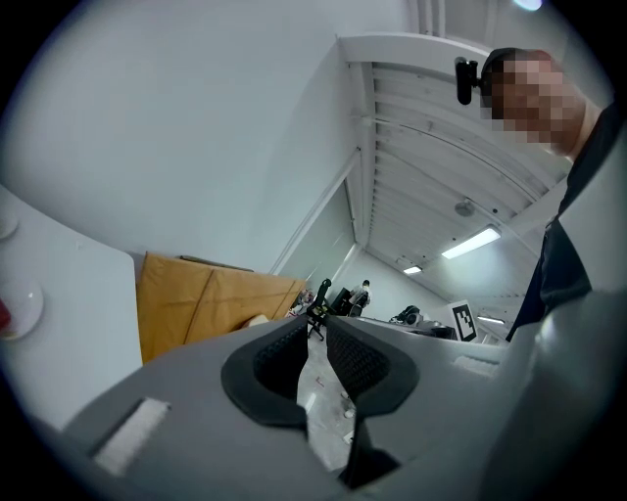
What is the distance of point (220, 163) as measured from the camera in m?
0.56

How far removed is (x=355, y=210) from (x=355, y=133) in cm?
175.8

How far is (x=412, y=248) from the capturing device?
326.4cm

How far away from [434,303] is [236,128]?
6790 millimetres

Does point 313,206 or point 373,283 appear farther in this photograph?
point 373,283

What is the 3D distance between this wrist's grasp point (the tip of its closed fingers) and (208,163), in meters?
0.75

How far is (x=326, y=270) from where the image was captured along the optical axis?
12.704 ft

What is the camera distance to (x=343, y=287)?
16.593ft

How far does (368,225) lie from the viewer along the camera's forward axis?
3.65 metres

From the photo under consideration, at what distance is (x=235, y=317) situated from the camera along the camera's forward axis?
43.22 inches

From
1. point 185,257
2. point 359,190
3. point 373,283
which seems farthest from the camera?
point 373,283

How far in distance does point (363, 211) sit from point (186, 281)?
2.86 meters

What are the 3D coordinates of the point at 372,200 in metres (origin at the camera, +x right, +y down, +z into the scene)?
(1.117, -0.905, 2.663)

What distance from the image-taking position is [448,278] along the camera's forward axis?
3.21 meters

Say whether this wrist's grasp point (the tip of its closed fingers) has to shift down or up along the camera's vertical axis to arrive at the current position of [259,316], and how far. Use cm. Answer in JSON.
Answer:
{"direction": "down", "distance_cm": 66.0}

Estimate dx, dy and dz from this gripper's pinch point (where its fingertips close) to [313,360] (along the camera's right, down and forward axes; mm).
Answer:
(-17, 1840, 1994)

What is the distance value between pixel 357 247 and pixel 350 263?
65.0 cm

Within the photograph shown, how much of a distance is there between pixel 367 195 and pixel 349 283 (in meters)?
3.50

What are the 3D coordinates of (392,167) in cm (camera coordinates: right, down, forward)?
(102.2, -104.6, 167.9)

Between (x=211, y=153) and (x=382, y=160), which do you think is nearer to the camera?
(x=211, y=153)

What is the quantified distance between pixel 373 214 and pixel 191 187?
3.24 metres

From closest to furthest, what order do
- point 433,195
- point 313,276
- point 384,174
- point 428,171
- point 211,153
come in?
point 211,153 → point 428,171 → point 433,195 → point 384,174 → point 313,276

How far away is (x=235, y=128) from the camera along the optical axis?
51.6 centimetres

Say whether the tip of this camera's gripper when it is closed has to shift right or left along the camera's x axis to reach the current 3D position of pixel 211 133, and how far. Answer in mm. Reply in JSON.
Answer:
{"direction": "left", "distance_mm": 438}

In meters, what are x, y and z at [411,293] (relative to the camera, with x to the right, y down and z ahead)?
(3.535, 1.677, 4.682)

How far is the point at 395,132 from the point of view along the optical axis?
3.937ft

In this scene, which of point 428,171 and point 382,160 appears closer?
point 428,171
